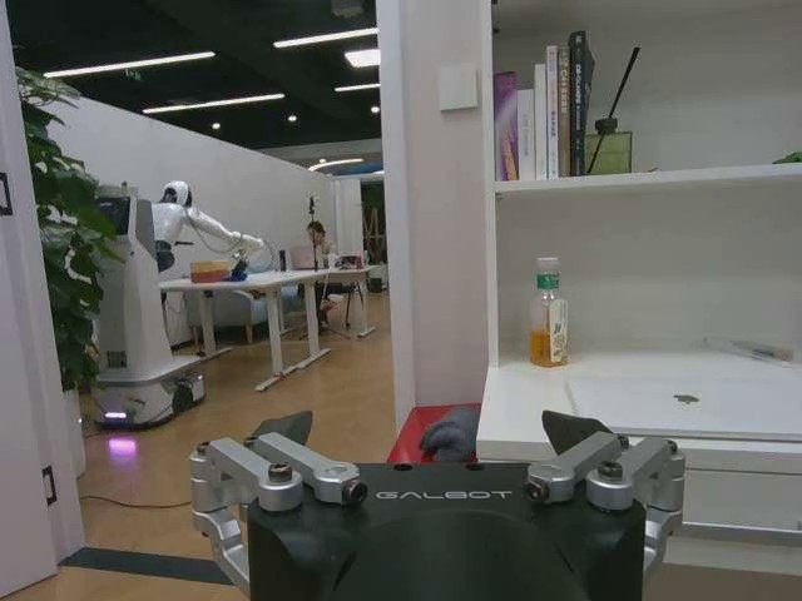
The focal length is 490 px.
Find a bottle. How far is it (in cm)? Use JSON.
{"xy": [546, 307], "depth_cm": 89.8}
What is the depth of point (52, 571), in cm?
155.5
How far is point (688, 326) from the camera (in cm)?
106.2
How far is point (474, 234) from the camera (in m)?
1.148
